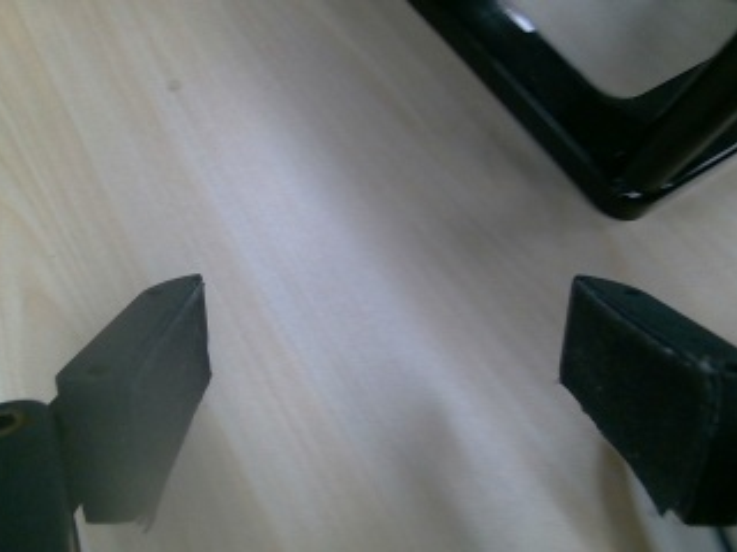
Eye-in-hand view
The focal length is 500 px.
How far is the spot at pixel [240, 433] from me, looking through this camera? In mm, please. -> Approx. 154 mm.
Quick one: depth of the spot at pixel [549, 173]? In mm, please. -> Approx. 198 mm.
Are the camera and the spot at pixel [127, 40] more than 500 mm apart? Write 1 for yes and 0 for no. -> 0
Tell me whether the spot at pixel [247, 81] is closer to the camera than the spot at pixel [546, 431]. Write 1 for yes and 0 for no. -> 0
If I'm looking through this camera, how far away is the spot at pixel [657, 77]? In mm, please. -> Approx. 221 mm.
